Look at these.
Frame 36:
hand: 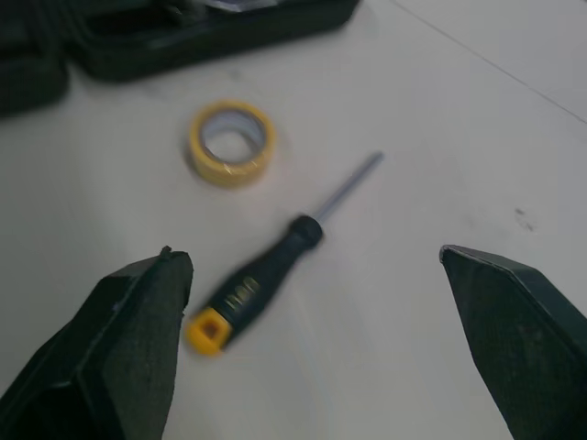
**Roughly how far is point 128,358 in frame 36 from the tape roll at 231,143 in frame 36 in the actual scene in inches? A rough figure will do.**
Around 6 in.

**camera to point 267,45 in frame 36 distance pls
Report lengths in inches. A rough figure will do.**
Around 9 in.

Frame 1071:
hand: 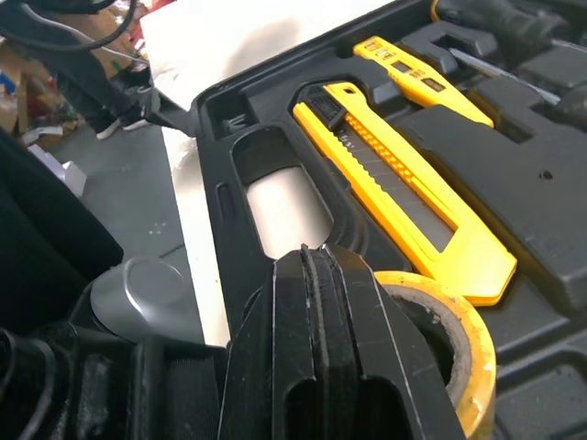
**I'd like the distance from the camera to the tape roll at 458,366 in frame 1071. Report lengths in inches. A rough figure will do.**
Around 3 in.

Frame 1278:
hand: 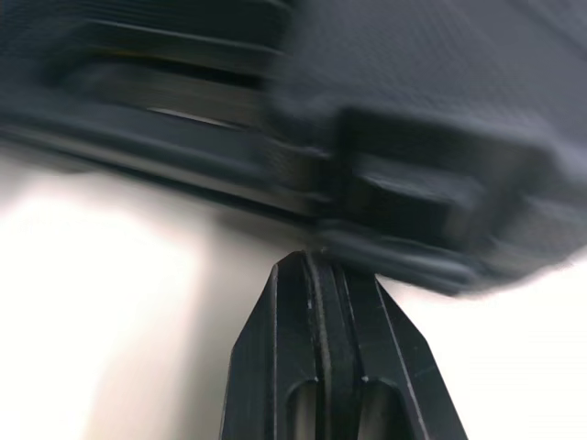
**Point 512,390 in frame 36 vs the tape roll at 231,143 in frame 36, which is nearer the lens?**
Point 512,390 in frame 36.

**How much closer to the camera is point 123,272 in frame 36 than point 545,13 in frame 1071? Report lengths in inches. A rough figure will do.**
4 in.

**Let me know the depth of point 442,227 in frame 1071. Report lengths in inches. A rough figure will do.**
Around 5 in.

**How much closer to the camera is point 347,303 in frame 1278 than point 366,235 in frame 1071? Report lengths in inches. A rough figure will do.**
2 in.

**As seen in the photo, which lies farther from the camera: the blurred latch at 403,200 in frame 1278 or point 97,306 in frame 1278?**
Point 97,306 in frame 1278.

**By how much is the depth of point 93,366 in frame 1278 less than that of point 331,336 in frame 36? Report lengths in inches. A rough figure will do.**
3 in.

